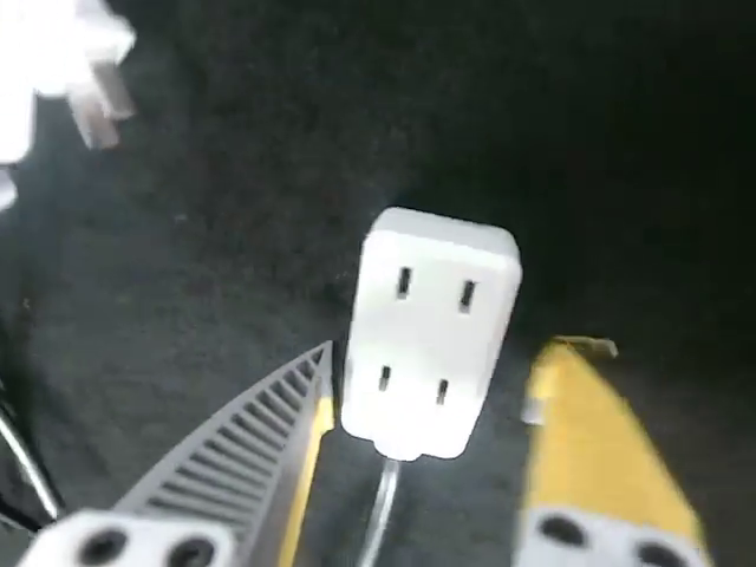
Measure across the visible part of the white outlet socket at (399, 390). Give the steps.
Real size ≈ 3.1 cm
Edge pixels: (343, 379), (481, 407)
Size in the image = √((481 − 343)² + (407 − 379)²) = 141 px
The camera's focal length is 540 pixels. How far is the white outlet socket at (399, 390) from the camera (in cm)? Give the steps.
Distance = focal length × real size / size in the image = 540 × 3.1 / 141 = 11.9 cm
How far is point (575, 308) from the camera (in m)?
0.122
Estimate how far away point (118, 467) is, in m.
0.170
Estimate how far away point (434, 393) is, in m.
0.116
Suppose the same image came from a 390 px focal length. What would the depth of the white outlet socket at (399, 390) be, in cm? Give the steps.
Distance = focal length × real size / size in the image = 390 × 3.1 / 141 = 8.6 cm
